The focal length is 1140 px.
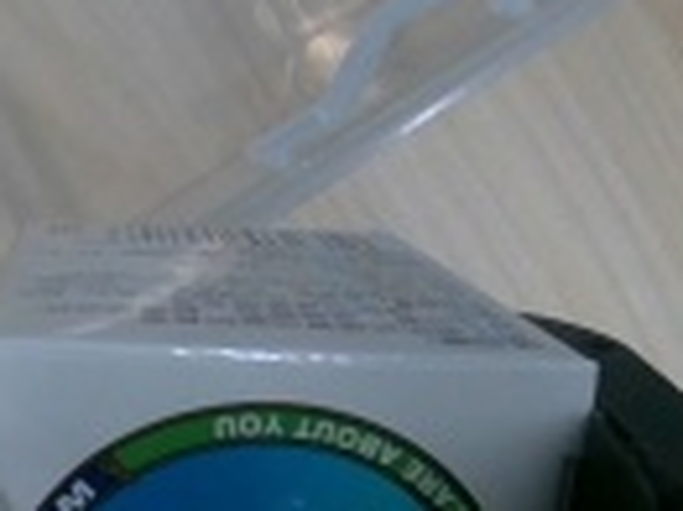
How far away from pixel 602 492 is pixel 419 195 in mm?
244

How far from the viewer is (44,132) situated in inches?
11.24

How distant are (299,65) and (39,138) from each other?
0.074 meters

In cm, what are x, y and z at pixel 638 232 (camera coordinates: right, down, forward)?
(8.4, -0.6, 34.9)

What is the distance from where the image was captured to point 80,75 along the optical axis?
0.290 m

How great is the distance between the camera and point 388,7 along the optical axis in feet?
1.055

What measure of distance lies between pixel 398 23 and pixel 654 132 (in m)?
0.084

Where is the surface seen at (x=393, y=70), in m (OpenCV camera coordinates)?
(0.013, -0.050, 0.322)

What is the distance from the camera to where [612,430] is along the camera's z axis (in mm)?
85

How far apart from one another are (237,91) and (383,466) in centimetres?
23.4

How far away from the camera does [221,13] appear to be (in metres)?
0.305

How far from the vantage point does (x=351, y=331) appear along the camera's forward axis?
86mm

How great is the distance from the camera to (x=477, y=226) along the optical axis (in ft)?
1.084

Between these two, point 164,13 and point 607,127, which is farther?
point 607,127

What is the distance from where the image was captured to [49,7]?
0.943ft

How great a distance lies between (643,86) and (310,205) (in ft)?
0.354

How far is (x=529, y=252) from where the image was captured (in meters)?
0.336

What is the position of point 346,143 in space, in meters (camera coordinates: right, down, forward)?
(0.000, -0.030, 0.316)

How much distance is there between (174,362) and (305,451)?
0.037 feet
